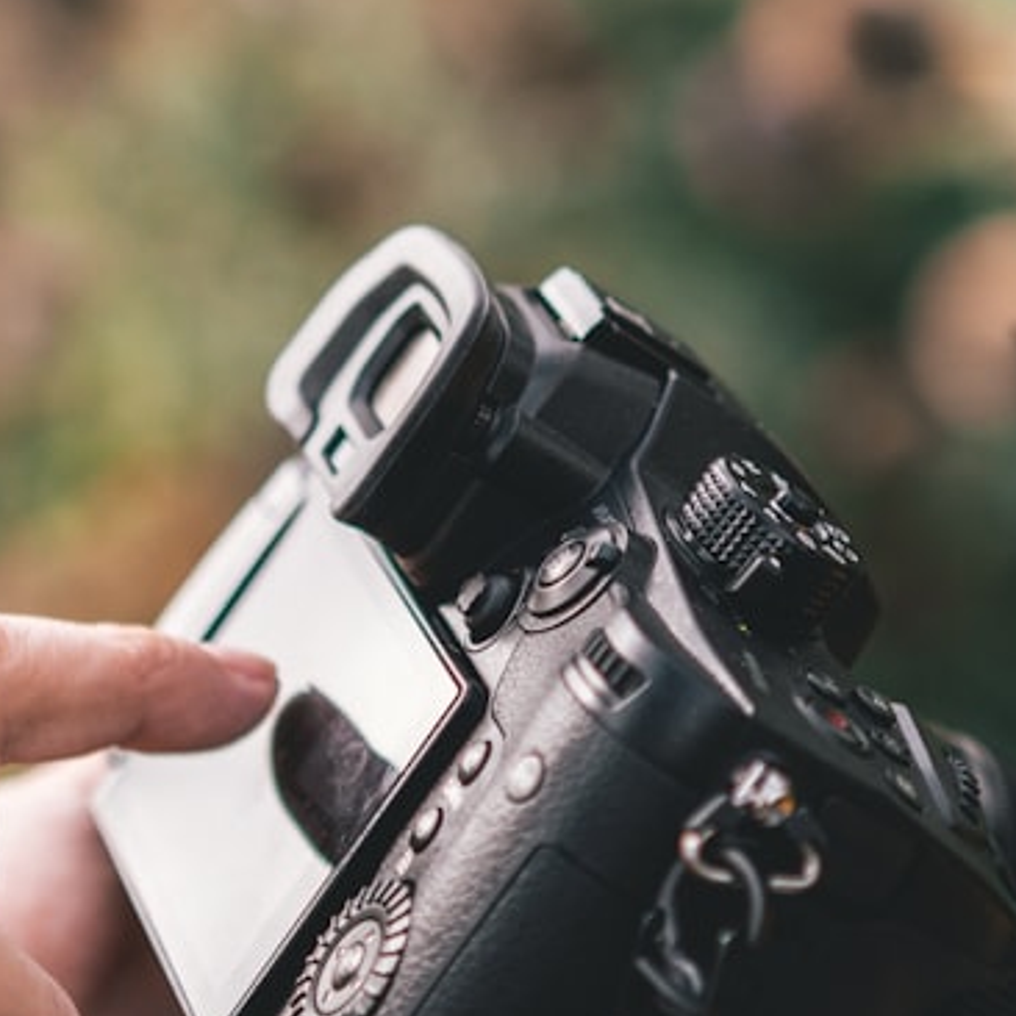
Between the control dial at (764,548) and the point at (79,934), the one that lies farther from the camera is the point at (79,934).
The vector from the control dial at (764,548) to the point at (442,923) has a length of 62 mm.
A string stretched from the point at (79,934) to the point at (367,351) would measure 103 mm.
The camera is separated from the point at (367,351) by 527 mm.
In camera coordinates, the point at (442,923) has a depth of 469 mm.
The point at (656,928) lies at roughly 451 mm from the camera.
